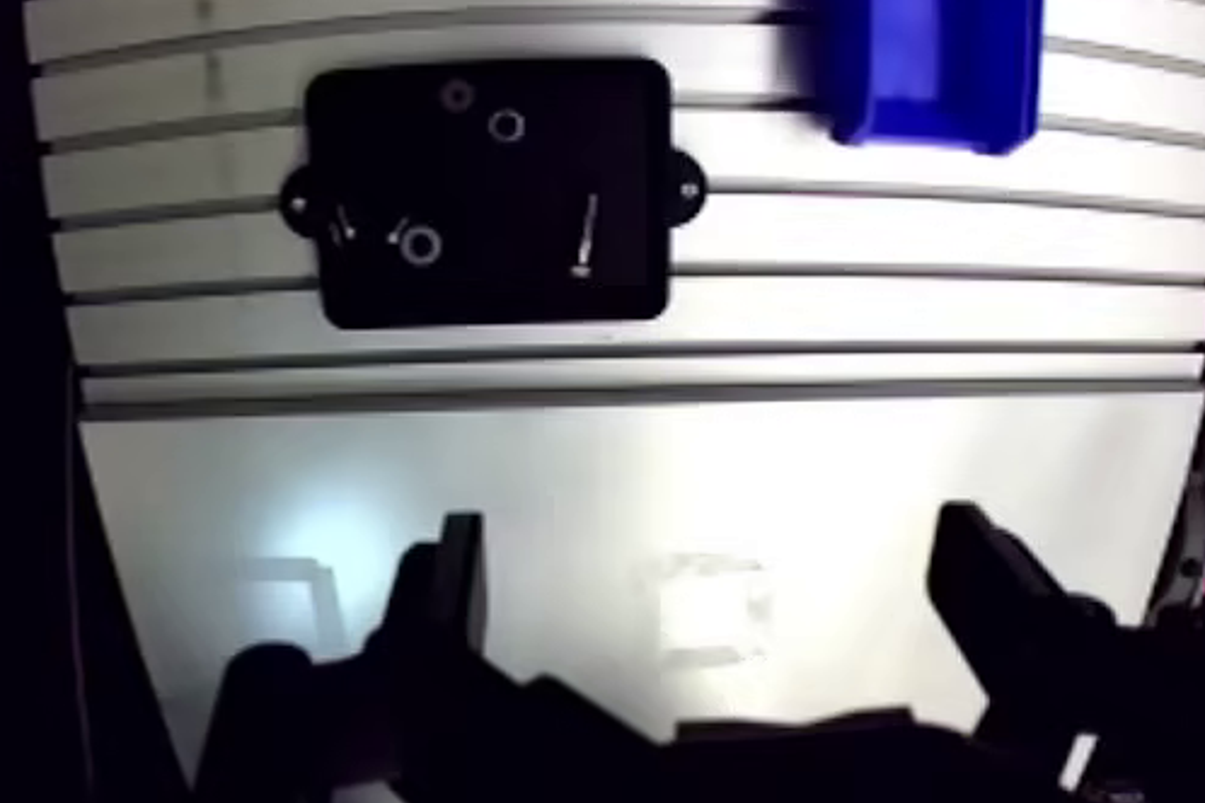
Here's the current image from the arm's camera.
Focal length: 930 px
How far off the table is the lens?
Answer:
20.8 inches
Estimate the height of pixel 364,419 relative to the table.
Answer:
0.0 inches
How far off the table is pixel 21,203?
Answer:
0.6 inches
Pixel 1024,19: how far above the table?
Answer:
2.7 inches
